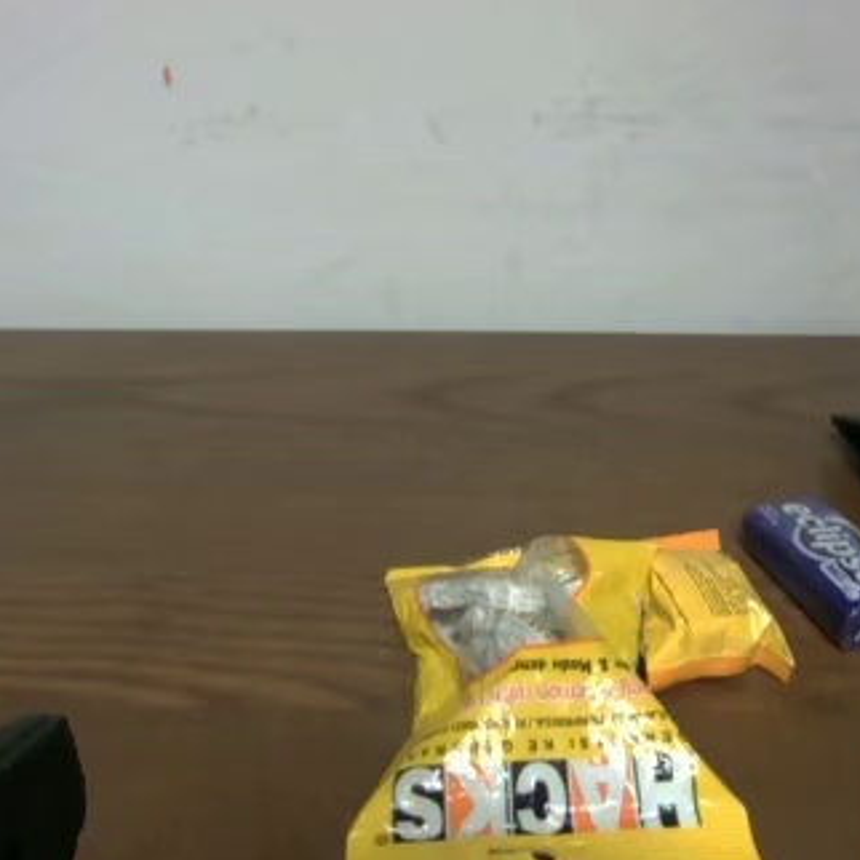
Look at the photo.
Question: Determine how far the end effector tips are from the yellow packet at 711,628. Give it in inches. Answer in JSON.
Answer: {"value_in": 9.5}

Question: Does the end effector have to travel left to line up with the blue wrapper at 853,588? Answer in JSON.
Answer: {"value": false}

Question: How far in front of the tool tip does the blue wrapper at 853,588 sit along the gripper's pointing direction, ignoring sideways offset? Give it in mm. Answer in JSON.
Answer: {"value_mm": 211}

